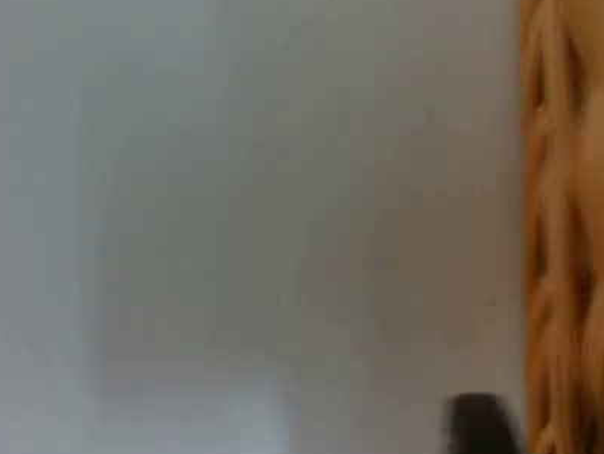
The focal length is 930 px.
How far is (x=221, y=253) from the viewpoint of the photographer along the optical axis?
5.50 inches

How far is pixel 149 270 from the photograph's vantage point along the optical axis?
137 mm

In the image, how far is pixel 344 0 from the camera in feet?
0.456

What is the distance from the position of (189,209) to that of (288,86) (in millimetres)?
24

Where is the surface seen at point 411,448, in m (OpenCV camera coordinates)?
(0.018, 0.036, 0.154)

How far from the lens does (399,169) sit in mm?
145

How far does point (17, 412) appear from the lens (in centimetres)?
13.5

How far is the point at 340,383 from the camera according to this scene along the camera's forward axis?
0.148 metres

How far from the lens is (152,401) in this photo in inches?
5.50

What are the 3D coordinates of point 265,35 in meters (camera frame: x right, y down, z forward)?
(-0.005, -0.029, 0.138)

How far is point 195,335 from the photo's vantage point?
0.459ft

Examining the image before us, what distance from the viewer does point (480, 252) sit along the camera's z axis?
0.495 feet

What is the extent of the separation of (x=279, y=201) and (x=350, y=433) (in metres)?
0.039

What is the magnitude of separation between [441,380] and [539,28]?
0.192ft

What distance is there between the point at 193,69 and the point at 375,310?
47mm

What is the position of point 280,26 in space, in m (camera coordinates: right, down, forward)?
(-0.003, -0.030, 0.139)

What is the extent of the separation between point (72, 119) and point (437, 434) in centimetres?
7.7

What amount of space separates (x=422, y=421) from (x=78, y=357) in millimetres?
56
